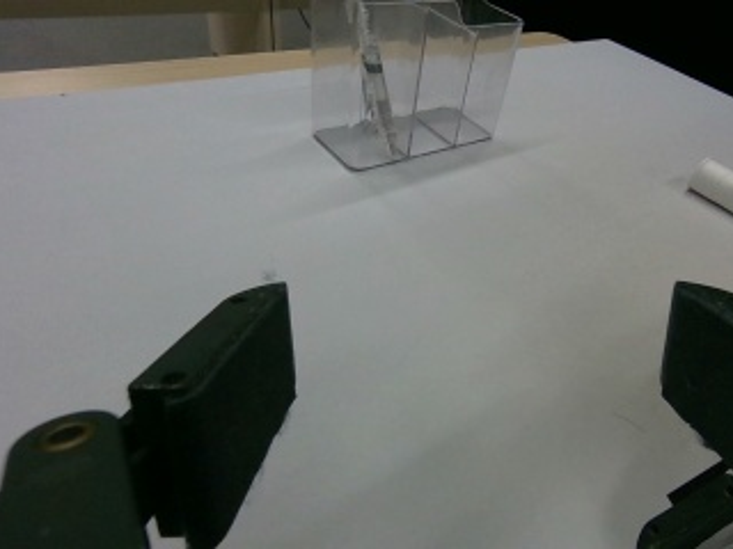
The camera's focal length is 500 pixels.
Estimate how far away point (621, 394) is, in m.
0.218
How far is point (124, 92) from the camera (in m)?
0.351
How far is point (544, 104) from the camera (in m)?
0.453
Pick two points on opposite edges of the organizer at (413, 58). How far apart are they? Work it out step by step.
Real size ≈ 13.3 cm
Edge pixels: (312, 84), (507, 84)
Size in the image = 507 - 312 = 195 px
